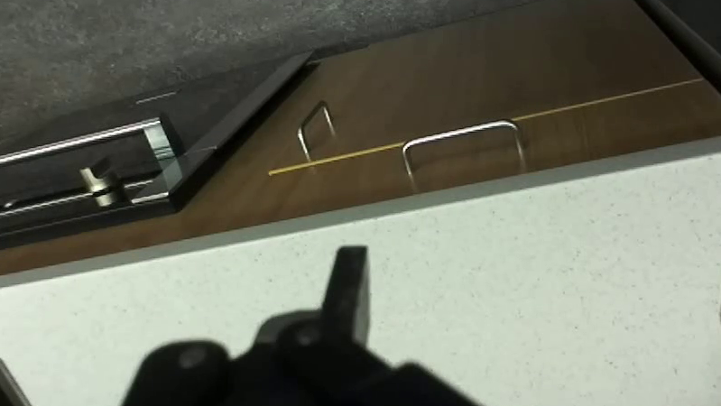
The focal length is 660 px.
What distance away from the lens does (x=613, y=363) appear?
0.524 metres

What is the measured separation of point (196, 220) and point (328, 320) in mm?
568

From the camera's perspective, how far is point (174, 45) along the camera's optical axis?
150.1cm

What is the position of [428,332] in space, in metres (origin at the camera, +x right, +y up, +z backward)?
(0.057, -0.107, -0.548)

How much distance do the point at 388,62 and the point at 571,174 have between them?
0.682 meters

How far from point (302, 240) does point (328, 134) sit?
0.994 feet

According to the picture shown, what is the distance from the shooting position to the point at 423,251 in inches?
20.16

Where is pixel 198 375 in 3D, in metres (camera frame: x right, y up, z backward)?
(-0.025, -0.027, -0.107)

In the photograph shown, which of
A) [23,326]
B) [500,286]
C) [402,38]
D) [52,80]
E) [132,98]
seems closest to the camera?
[500,286]

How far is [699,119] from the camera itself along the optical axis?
1.684 feet

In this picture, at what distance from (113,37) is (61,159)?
68.4cm

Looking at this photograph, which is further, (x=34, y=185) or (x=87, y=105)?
(x=87, y=105)

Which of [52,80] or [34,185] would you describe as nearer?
[34,185]

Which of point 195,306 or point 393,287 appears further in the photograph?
point 195,306

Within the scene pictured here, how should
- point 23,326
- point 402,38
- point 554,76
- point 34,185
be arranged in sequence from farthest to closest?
point 402,38 → point 34,185 → point 554,76 → point 23,326

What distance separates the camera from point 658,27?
2.680ft

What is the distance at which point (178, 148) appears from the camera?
0.866 m

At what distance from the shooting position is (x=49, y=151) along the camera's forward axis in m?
0.919

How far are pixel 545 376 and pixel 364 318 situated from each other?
448mm

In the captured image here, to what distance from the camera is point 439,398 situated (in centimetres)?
9.2

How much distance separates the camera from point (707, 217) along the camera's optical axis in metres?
0.450

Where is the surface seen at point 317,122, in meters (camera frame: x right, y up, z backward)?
(-0.056, 0.108, -0.883)

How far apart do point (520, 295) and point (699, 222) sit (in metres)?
0.143
